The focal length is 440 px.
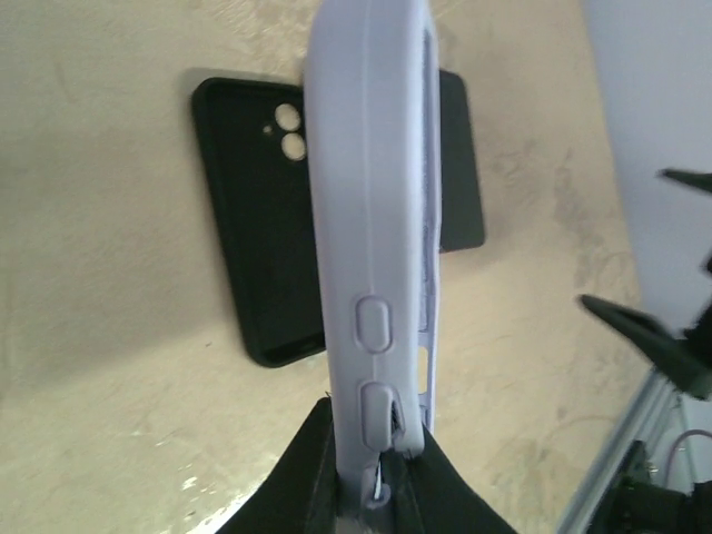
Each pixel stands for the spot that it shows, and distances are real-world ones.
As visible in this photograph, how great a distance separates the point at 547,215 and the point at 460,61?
195mm

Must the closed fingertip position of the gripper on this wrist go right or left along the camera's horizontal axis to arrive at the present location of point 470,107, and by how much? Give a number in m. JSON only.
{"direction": "right", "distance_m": 0.100}

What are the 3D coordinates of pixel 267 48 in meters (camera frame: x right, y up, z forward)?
(-0.052, 0.128, 0.251)

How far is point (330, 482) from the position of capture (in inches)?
2.79

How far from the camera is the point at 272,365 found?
0.727 feet

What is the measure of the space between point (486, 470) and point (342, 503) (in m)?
0.33

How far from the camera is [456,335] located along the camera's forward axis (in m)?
0.34

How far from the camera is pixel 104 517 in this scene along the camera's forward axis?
17.6 centimetres

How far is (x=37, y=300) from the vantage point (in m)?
0.17

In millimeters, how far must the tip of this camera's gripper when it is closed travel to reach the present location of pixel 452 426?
261

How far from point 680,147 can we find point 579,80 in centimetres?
19.6

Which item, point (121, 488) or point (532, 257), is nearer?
point (121, 488)

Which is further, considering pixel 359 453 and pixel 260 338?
pixel 260 338

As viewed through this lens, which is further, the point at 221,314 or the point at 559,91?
the point at 559,91

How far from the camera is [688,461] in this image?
0.75 m

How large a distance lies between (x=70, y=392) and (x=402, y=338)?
17.4 cm

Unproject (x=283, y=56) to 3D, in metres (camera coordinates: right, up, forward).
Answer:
(-0.045, 0.127, 0.258)

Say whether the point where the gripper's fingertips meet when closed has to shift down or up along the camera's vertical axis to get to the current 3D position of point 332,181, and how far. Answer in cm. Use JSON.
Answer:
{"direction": "up", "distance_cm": 4.3}

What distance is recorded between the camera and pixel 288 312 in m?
0.24

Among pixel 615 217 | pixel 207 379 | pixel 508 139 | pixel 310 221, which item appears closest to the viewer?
pixel 207 379

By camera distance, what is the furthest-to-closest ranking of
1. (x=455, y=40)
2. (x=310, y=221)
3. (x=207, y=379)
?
(x=455, y=40)
(x=310, y=221)
(x=207, y=379)

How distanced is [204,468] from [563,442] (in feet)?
1.28

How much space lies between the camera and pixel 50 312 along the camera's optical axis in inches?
6.72

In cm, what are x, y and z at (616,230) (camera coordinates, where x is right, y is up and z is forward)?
(37.6, 5.4, 62.5)

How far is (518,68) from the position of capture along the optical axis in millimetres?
466

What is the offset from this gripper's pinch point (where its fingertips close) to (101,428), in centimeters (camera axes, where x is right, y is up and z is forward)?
(-10.7, -3.3, 8.3)

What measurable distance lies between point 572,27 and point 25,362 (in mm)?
699
